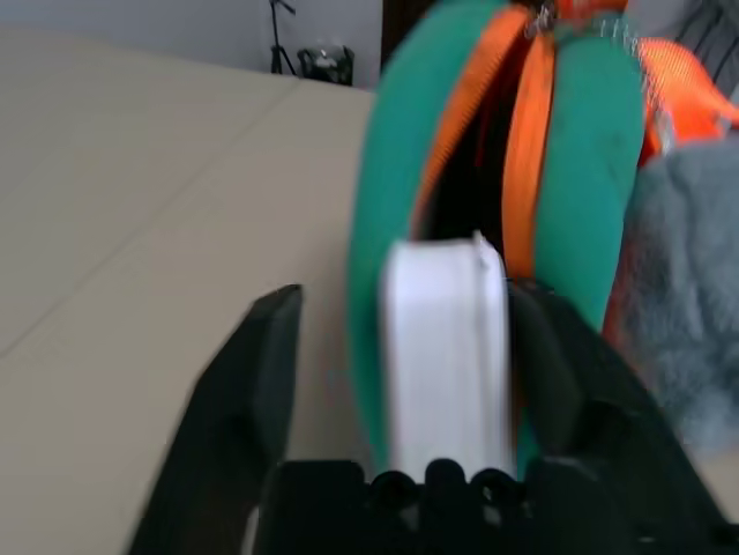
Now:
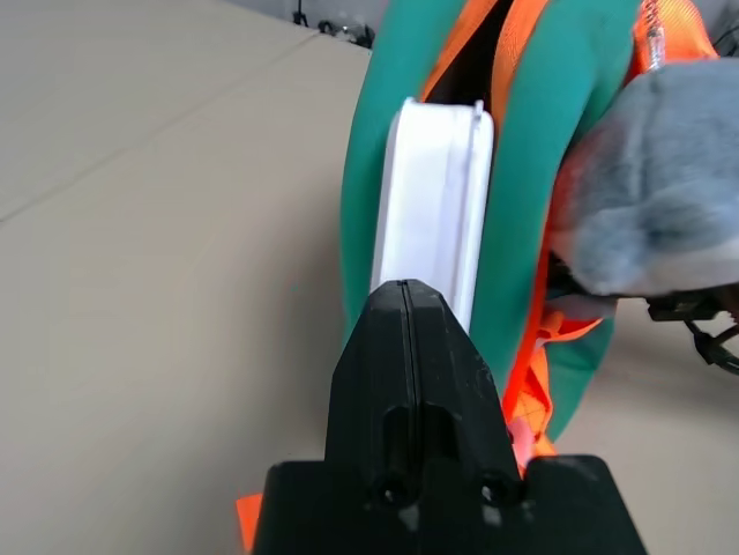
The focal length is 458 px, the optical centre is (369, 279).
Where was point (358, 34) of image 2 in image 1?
[338, 57]
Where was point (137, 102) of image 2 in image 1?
[128, 186]
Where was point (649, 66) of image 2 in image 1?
[661, 146]
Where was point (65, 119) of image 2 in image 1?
[59, 218]
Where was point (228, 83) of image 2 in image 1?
[215, 149]
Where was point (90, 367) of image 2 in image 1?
[114, 493]
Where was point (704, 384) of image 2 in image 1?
out of view
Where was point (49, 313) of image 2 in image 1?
[65, 439]
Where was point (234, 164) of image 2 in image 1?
[233, 237]
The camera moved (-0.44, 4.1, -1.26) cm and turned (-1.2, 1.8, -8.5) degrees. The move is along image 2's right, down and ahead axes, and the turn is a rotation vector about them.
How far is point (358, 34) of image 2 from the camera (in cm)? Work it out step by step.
In image 1: (338, 57)
Lens distortion: small
Corrected for the turn = (338, 57) rotated by (1.2, -1.8, 8.5) degrees = (357, 41)
Disparity in y = 41 - 34 = 7 px, too small to triangulate
Depth by eye ≈ 205.2 cm
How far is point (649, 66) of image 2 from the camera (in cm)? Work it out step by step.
In image 1: (661, 146)
Lens distortion: small
Corrected for the turn = (661, 146) rotated by (1.2, -1.8, 8.5) degrees = (659, 181)
Disparity in y = 181 - 66 = 115 px
Pixels from centre = 181 - 279 = -98 px
Depth = (focal length · move down - pixels from centre · move ahead) / disparity = (458 · 4.1 - (-98) · (-1.26)) / 115 = (1877.8 - 123.48) / 115 = 1754.32 / 115 = 15.3 cm
